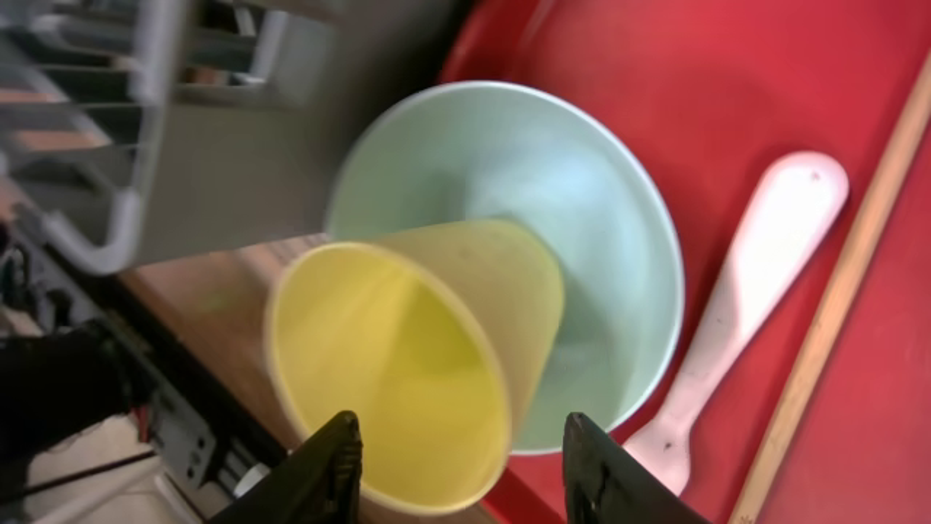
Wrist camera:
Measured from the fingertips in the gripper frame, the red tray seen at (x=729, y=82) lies 0.081 metres right, 0.061 metres up and 0.081 metres forward.
